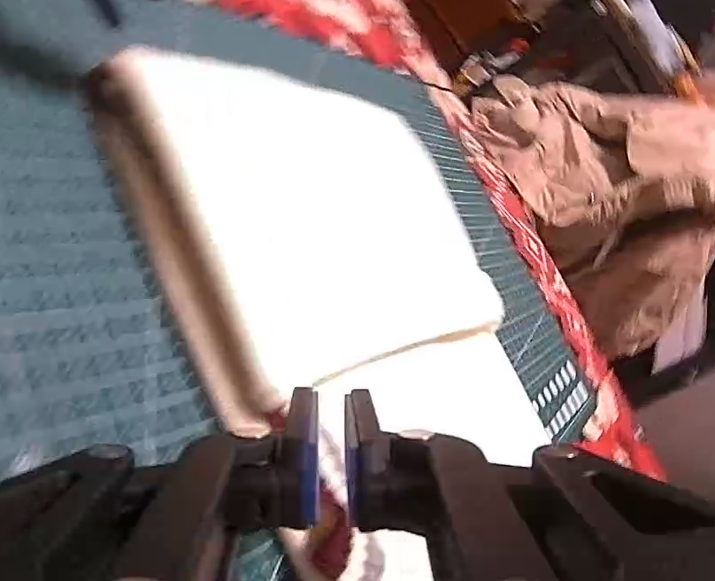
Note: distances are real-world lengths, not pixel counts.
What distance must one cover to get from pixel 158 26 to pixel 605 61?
187.4cm

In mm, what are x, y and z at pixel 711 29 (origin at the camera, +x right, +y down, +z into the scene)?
(978, -690, 1505)

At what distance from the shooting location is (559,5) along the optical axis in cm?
169.1

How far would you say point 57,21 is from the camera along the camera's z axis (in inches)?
8.02

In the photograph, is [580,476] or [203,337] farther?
[203,337]

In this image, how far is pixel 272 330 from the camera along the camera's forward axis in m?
0.19

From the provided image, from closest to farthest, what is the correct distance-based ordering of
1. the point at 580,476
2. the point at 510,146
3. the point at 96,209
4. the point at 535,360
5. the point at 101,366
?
the point at 580,476 < the point at 101,366 < the point at 96,209 < the point at 535,360 < the point at 510,146

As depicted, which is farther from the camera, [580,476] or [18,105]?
[18,105]

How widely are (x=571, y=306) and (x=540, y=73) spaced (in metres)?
1.41

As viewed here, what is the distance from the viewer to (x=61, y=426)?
0.14 metres

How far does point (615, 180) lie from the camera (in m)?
1.08

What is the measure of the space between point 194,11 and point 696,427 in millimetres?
1595

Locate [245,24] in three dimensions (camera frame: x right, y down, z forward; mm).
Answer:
(-57, -137, 317)

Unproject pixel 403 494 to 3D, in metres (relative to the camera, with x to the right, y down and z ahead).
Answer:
(0.007, 0.030, 0.095)

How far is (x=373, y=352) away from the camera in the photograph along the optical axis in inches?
8.94

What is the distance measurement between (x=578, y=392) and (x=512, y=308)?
88 millimetres

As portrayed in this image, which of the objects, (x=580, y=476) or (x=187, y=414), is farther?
(x=187, y=414)

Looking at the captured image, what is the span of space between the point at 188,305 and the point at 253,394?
32 mm

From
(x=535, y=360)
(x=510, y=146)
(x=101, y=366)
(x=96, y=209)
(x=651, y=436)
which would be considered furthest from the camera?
(x=651, y=436)

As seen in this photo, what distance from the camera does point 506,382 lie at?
1.040 ft

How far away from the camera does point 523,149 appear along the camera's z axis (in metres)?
1.11

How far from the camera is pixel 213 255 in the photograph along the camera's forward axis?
7.26 inches

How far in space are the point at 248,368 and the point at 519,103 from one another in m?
1.05
